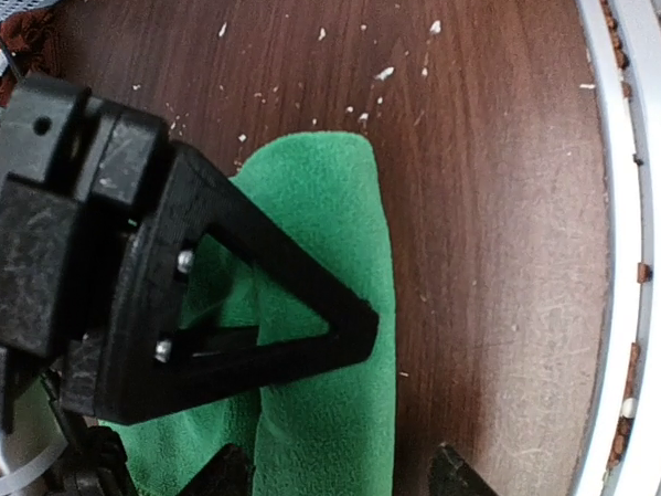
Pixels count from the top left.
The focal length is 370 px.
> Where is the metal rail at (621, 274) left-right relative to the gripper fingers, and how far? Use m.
Right 0.104 m.
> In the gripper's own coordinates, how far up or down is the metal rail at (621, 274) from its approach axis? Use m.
Up 0.042 m.
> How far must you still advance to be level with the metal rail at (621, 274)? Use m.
0.036 m.
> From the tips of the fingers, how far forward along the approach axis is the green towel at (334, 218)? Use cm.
5.6 cm.
